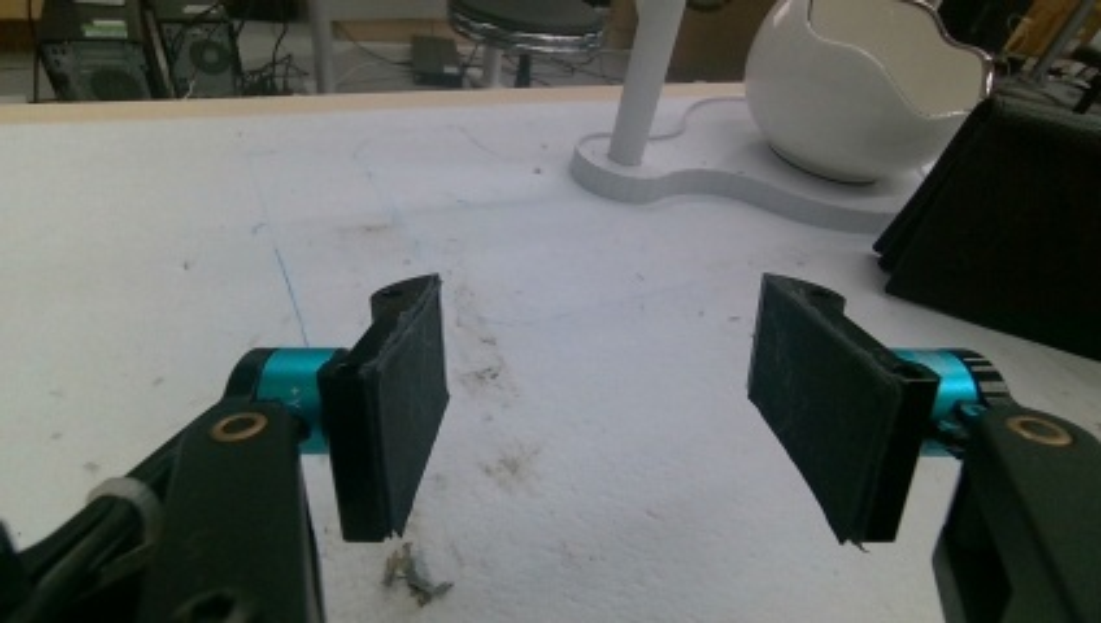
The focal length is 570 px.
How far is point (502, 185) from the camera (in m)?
0.306
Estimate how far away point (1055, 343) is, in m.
0.272
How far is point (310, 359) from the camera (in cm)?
8.3
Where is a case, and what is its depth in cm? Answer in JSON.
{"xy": [1008, 234], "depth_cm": 25.5}
